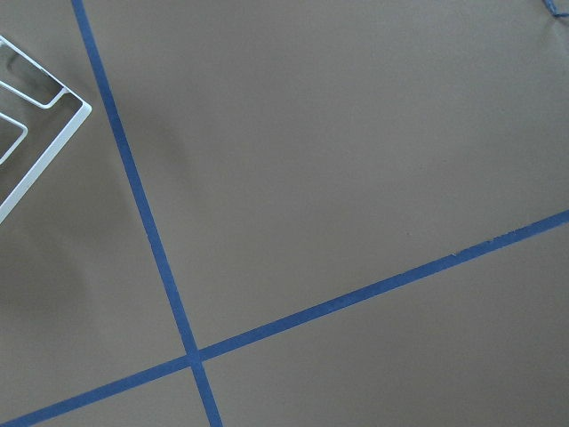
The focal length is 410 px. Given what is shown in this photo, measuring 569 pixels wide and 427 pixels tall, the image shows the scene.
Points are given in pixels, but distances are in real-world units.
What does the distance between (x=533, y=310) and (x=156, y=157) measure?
0.34 m

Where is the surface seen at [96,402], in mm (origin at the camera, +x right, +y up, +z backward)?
(-157, -155, -343)

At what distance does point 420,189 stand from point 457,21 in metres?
0.16

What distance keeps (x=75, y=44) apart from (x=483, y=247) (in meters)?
0.40

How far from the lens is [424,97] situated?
361mm

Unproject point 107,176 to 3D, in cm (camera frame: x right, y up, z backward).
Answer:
(-15.7, 3.5, -36.4)

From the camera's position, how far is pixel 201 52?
37.4cm

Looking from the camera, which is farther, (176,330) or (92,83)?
(92,83)

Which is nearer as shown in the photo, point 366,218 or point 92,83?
point 366,218

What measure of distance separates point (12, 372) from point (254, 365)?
207mm

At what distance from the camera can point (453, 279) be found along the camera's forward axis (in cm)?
34.3

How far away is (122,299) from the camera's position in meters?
0.35

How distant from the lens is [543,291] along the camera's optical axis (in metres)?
0.34

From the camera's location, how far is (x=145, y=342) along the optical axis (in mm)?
347

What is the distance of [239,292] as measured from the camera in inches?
13.71

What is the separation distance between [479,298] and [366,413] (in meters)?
0.13

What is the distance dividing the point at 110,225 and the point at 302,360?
20.0cm

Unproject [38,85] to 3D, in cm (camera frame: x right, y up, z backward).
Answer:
(-22.3, 11.8, -37.3)

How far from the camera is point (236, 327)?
34.5 centimetres

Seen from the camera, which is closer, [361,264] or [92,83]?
[361,264]

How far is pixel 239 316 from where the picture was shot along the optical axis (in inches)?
13.63
